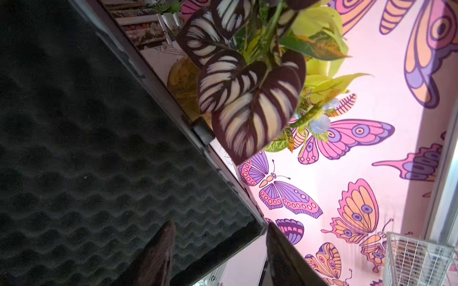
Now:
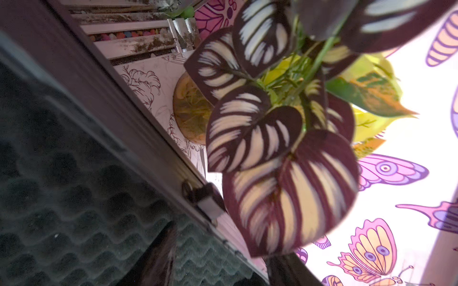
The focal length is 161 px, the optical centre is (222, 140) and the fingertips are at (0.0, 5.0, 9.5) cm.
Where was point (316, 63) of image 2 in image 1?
[273, 24]
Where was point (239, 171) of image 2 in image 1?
[223, 109]
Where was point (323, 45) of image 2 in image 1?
[276, 9]
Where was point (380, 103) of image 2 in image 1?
[325, 52]
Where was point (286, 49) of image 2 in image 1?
[250, 14]
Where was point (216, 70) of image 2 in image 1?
[201, 43]
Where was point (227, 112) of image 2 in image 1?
[212, 71]
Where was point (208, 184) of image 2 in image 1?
[200, 117]
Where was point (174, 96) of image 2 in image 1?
[168, 83]
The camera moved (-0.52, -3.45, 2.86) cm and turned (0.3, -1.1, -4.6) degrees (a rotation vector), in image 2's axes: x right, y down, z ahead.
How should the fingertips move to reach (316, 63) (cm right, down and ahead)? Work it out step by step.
In image 1: (273, 24)
Lens distortion: small, but non-square pixels can throw off triangulation
Depth by eye ~ 7.9 cm
Right of the camera ~ 4.7 cm
Down from the camera ~ -3.5 cm
From the fingertips = (right, down, depth) - fingertips = (4.7, -3.5, 7.9) - (0.0, 5.0, 9.5) = (4.7, -8.5, -1.6) cm
Between the fingers? no
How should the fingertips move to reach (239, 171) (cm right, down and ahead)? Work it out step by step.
In image 1: (223, 109)
Lens distortion: small
Corrected for the turn = (223, 109) rotated by (-0.3, 1.1, 4.6) degrees = (229, 110)
Parallax in y = 110 - 171 = -61 px
Pixels from centre = 110 - 140 = -30 px
Depth = (focal length * move down - pixels from centre * move ahead) / parallax = (161 * (-3.45) - (-30) * 2.86) / (-61) = (-555.45 - (-85.8)) / (-61) = -469.65 / (-61) = 7.7 cm
Right of the camera = (x - centre x) * depth / focal length = (239 - 222) * 7.7 / 161 = 0.8 cm
Down from the camera = (y - centre y) * depth / focal length = (171 - 140) * 7.7 / 161 = 1.5 cm
From the fingertips = (right, down, depth) - fingertips = (0.8, 1.5, 7.7) - (0.0, 5.0, 9.5) = (0.8, -3.5, -1.8) cm
Between the fingers? no
